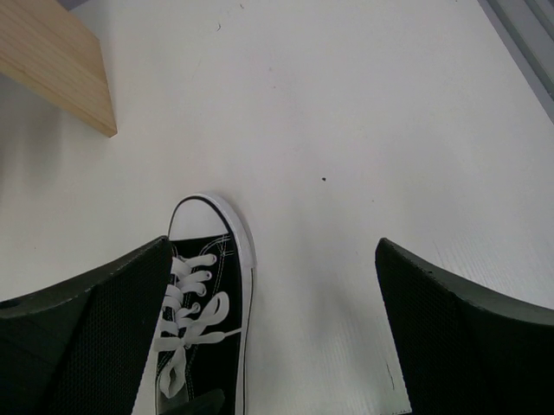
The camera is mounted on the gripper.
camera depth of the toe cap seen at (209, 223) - 34.5 centimetres.
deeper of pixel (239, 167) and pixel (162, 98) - Pixel (162, 98).
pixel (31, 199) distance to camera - 49.1 centimetres.
